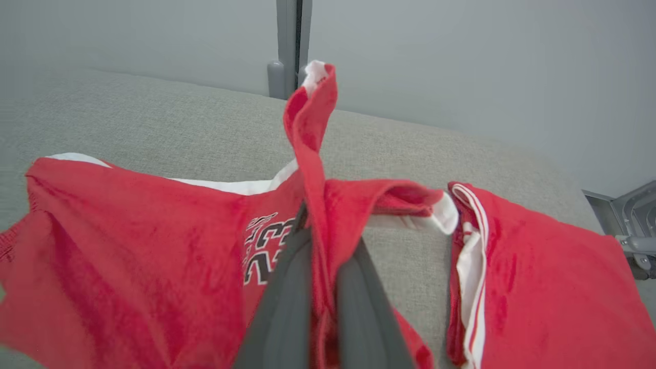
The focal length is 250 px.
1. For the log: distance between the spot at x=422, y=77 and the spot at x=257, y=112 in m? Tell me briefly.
Just about 0.386 m.
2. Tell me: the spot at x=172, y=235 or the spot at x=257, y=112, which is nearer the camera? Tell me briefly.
I'd say the spot at x=172, y=235.
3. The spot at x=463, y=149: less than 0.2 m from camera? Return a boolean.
False
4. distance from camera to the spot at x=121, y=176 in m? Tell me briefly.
Maybe 0.193 m.
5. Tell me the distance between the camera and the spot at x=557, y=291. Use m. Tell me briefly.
It's roughly 0.194 m from the lens.
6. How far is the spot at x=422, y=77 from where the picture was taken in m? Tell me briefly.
The depth is 0.526 m.
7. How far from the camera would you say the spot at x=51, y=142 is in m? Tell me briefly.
0.232 m, roughly.
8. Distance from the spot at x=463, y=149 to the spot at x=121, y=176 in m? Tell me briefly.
0.356 m or so.
